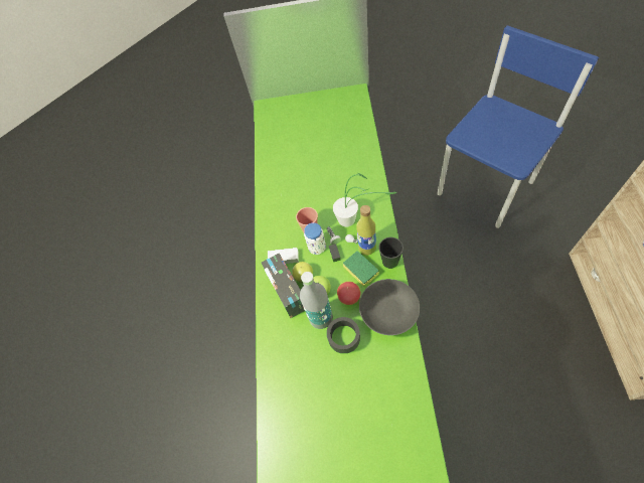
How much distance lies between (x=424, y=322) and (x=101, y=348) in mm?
1735

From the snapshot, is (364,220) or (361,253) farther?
(361,253)

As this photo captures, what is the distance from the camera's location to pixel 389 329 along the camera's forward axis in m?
1.296

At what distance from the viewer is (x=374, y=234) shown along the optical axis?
1358mm

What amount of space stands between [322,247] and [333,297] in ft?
0.573

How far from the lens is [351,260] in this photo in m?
1.410

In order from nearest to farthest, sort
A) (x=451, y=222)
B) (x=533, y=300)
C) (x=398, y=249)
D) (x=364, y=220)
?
1. (x=364, y=220)
2. (x=398, y=249)
3. (x=533, y=300)
4. (x=451, y=222)

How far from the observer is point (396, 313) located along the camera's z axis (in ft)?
4.356

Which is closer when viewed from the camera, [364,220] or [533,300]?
[364,220]

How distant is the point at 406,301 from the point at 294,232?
0.461 metres

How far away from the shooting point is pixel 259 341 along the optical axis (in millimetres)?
1338

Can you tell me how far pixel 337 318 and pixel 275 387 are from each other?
0.274 metres

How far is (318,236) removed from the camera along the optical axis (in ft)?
4.519

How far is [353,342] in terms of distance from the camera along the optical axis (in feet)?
4.112

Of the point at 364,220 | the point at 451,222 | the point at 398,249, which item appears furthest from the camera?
the point at 451,222

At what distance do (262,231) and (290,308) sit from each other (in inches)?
14.10

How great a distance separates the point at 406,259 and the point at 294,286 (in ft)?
3.948

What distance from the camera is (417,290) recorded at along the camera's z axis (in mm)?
2277

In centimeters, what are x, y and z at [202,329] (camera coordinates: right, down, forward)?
(-64.4, 47.5, 230.9)

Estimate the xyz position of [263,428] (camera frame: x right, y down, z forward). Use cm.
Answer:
(-16.7, 52.8, 121.0)

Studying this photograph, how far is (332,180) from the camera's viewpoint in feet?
5.316

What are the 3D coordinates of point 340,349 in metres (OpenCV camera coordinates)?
(0.054, 0.316, 1.252)

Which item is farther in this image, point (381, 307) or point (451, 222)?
point (451, 222)
